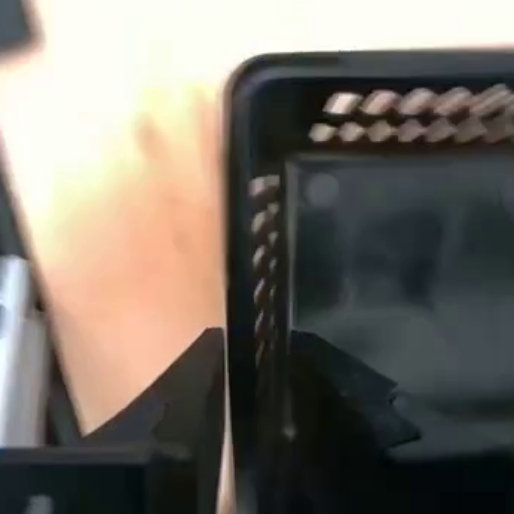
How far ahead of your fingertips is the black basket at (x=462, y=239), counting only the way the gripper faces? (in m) 0.042 meters
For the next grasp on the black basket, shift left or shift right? Right
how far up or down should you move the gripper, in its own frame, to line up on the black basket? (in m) 0.011 meters up
